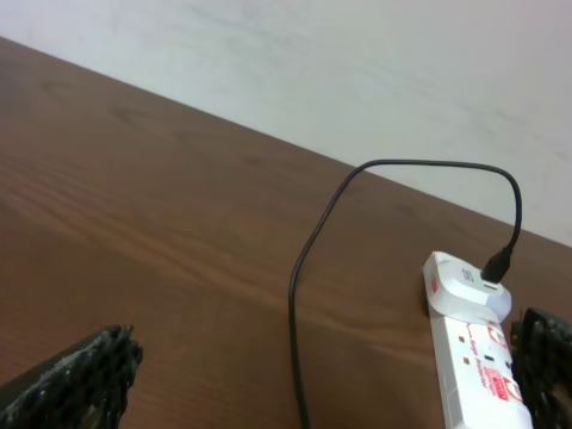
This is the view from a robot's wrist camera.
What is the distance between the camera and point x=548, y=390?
78 mm
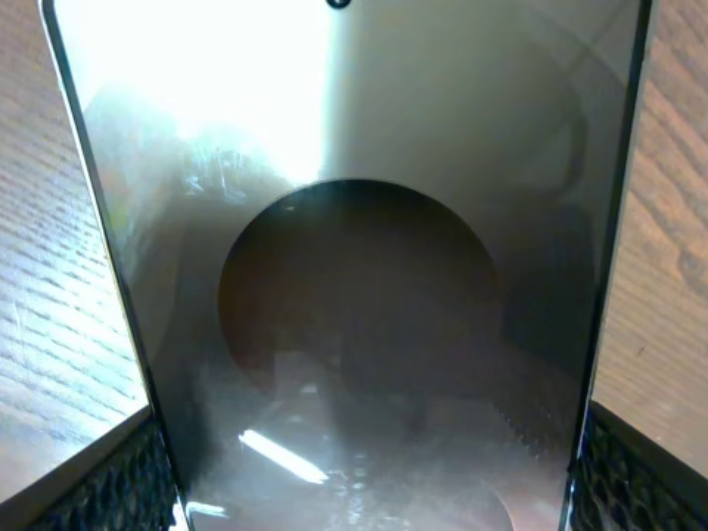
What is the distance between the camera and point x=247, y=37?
62 mm
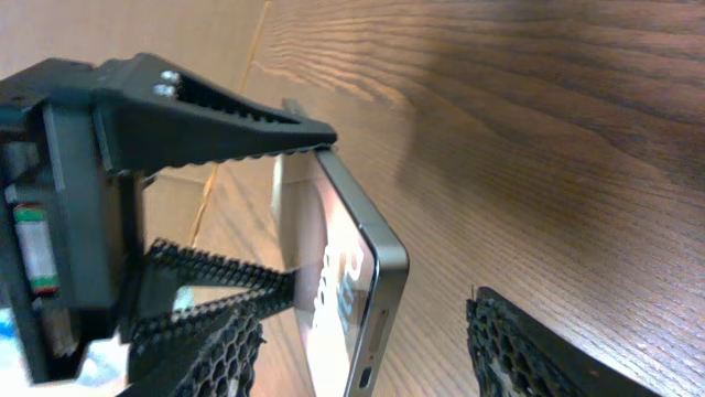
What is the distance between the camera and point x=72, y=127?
96 mm
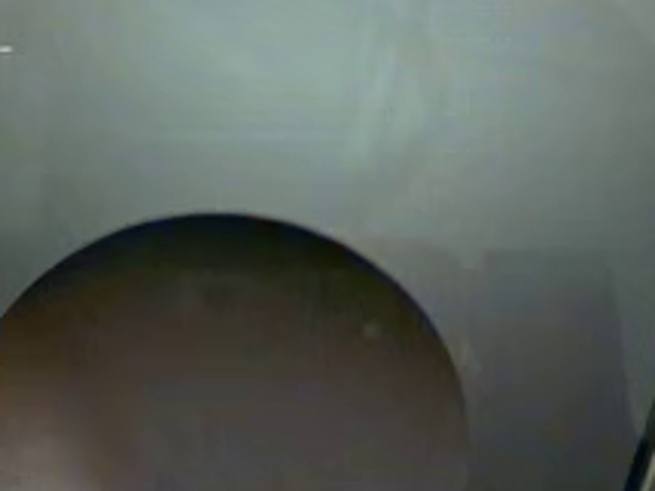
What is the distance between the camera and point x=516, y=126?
92 mm
